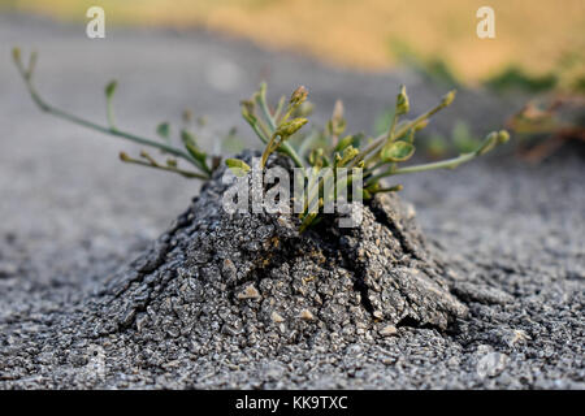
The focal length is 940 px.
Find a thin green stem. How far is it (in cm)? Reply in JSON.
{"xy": [164, 168], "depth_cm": 35.7}
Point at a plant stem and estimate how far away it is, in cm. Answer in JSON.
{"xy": [99, 126], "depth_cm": 37.8}
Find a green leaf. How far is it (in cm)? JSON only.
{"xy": [397, 151], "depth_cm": 32.6}
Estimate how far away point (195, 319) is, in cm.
32.2
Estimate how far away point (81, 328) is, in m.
0.336
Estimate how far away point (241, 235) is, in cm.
33.0
